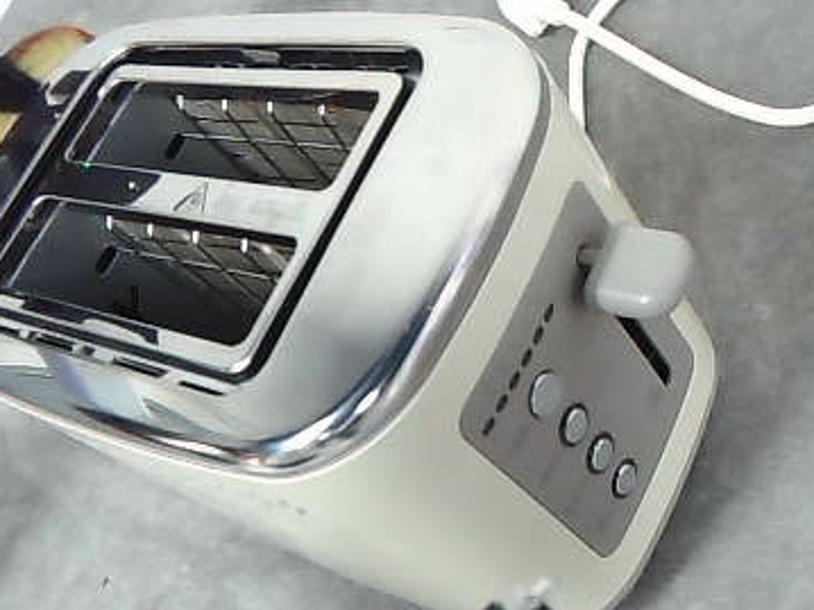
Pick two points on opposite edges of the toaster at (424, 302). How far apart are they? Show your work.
True size ≈ 28.6 cm
Edges: (38, 104), (697, 443)
Size in the image = √((697 - 38)² + (443 - 104)²) = 741 px
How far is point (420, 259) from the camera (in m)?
0.269
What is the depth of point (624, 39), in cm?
54.1
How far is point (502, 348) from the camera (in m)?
0.282
